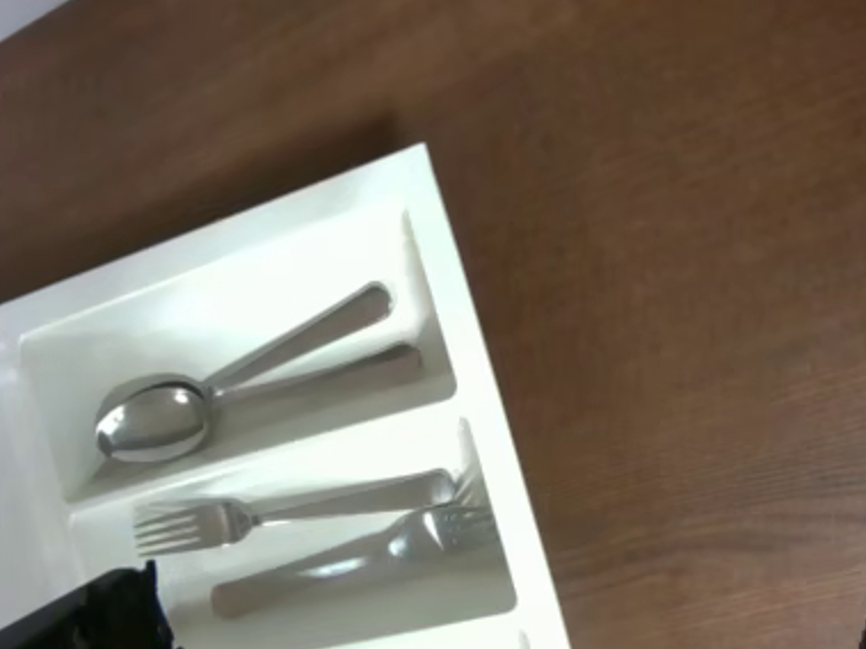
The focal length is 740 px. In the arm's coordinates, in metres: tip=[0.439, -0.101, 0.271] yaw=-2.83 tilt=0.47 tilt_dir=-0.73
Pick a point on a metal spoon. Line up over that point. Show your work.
Metal spoon: pixel (156, 417)
Going straight down, the gripper lands at: (652, 396)
Error right in the picture ≈ -0.273 m
Error up in the picture ≈ -0.018 m
Picture right, in the arm's axes = (cos(yaw), sin(yaw)) = (cos(-2.83), sin(-2.83)) = (-0.952, -0.307)
Picture up, in the arm's axes = (-sin(yaw), cos(yaw)) = (0.307, -0.952)
Move = error right × picture right + error up × picture up = -0.273 × (-0.952, -0.307) + (-0.018) × (0.307, -0.952) = (0.254, 0.101) m
New position = tip + move = (0.439, -0.101) + (0.254, 0.101) = (0.693, 0.000) m
Length of the move = √(0.254² + 0.101²) = 0.273 m
Lined up already (within 0.02 m)? 0.273 ≥ 0.02, so no
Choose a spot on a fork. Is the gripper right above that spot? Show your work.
Fork: pixel (197, 524)
Going straight down, the gripper lands at: (652, 396)
Error right in the picture ≈ -0.255 m
Error up in the picture ≈ -0.082 m
Picture right, in the arm's axes = (cos(yaw), sin(yaw)) = (cos(-2.83), sin(-2.83)) = (-0.952, -0.307)
Picture up, in the arm's axes = (-sin(yaw), cos(yaw)) = (0.307, -0.952)
Move = error right × picture right + error up × picture up = -0.255 × (-0.952, -0.307) + (-0.082) × (0.307, -0.952) = (0.218, 0.156) m
New position = tip + move = (0.439, -0.101) + (0.218, 0.156) = (0.657, 0.055) m
Length of the move = √(0.218² + 0.156²) = 0.268 m
Lined up (within 0.02 m)? 0.268 ≥ 0.02, so no
